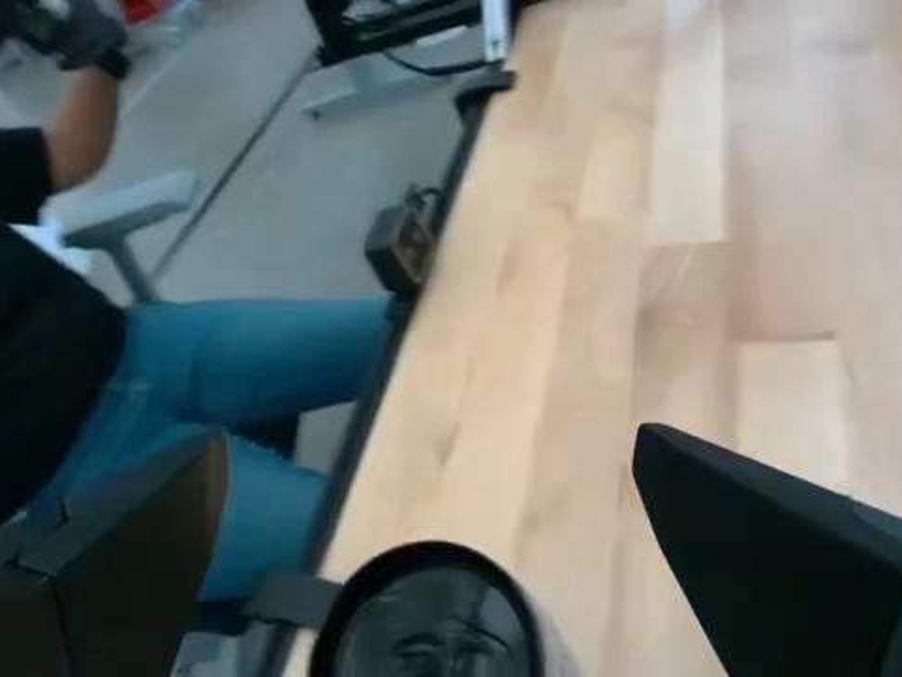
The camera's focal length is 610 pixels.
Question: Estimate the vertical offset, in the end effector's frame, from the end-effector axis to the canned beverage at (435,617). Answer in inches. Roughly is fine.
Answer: 2 inches down

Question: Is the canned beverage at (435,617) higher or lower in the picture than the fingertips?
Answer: Lower

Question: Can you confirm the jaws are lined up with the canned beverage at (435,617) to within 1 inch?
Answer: No

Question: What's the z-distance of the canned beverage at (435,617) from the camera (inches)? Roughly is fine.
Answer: About 5 inches

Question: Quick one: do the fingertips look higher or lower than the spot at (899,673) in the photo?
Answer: Higher

